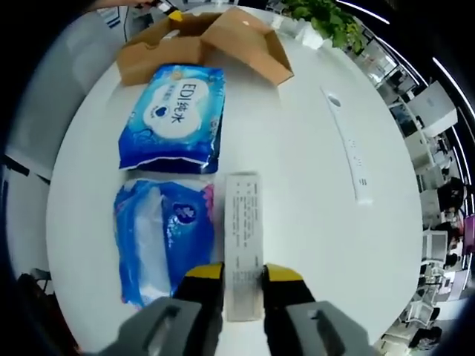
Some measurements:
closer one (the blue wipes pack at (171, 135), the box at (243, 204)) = box
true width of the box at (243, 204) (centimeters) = 2.7
